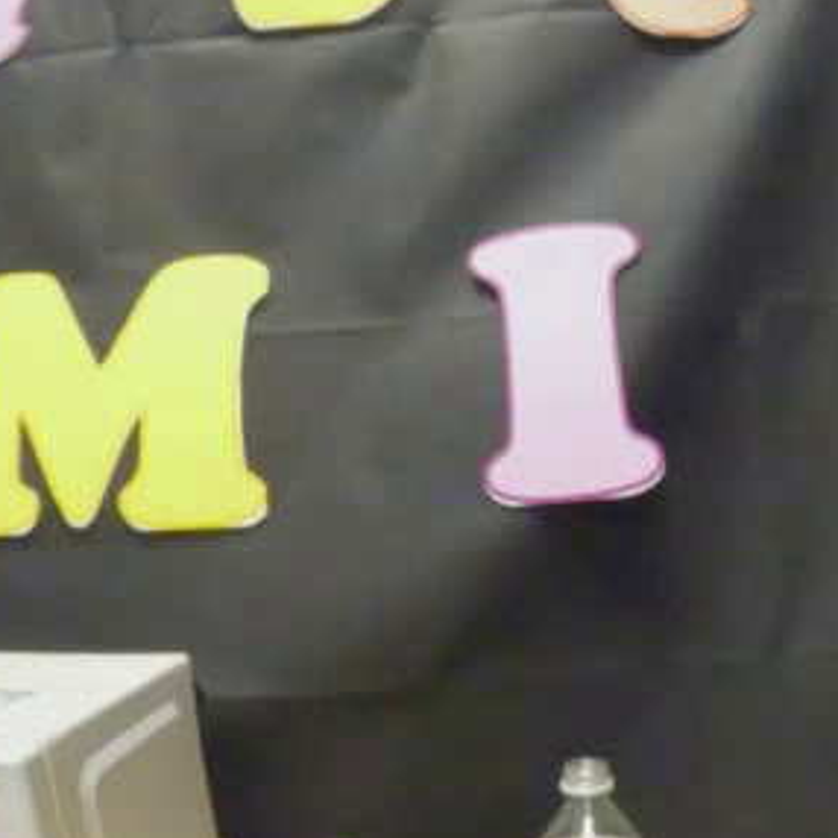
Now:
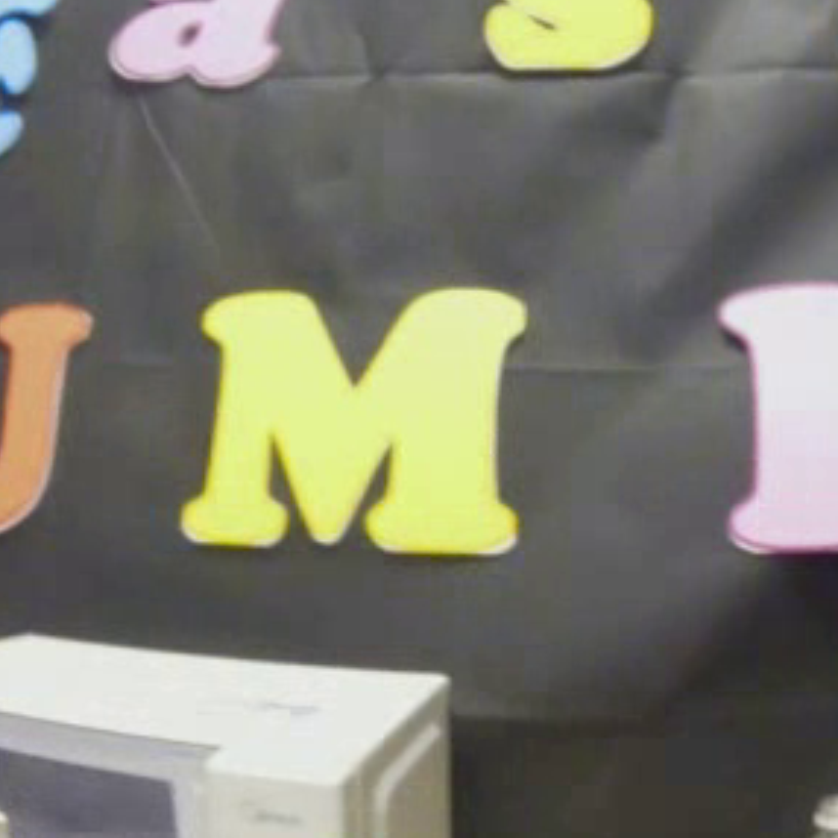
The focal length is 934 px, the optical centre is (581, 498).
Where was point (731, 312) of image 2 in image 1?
[479, 258]
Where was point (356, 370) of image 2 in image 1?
[101, 347]
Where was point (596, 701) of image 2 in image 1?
[362, 676]
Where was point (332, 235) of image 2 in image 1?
[79, 212]
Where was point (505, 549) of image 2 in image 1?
[257, 521]
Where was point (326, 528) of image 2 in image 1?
[79, 512]
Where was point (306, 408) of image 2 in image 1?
[54, 390]
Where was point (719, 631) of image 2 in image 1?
[484, 592]
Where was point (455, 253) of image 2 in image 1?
[201, 220]
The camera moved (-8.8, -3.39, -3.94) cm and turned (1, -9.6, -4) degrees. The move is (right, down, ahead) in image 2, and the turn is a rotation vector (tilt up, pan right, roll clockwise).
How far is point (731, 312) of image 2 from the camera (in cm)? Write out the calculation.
Match in image 1: (479, 258)
Lens distortion: too large to triangulate
Estimated depth ≈ 91.4 cm
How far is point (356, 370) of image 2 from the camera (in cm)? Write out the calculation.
Match in image 1: (101, 347)
Lens distortion: too large to triangulate
Estimated depth ≈ 94.6 cm
